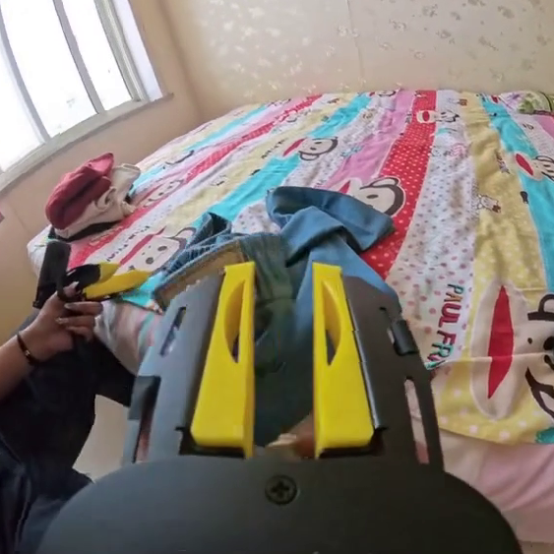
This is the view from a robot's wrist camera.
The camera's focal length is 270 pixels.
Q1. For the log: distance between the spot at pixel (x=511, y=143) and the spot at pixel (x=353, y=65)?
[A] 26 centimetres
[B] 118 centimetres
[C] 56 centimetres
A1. [B] 118 centimetres

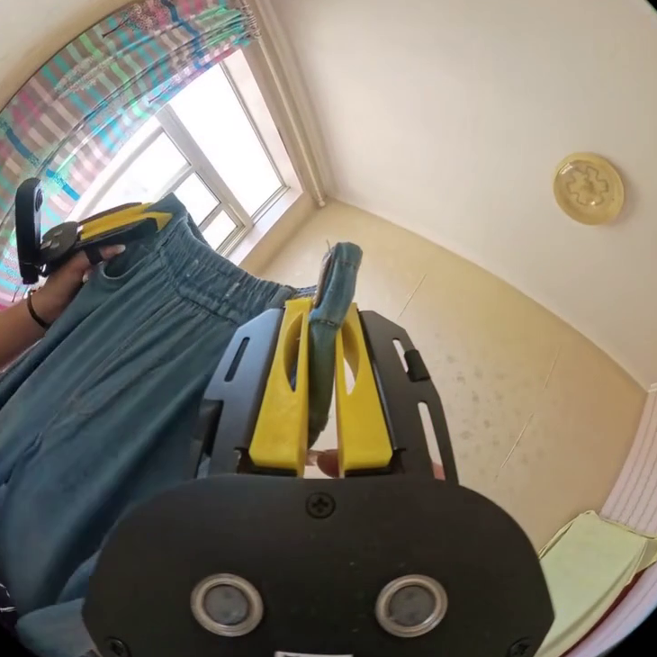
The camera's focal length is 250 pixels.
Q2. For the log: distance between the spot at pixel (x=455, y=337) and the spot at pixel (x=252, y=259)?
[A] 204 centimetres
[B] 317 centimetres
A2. [A] 204 centimetres

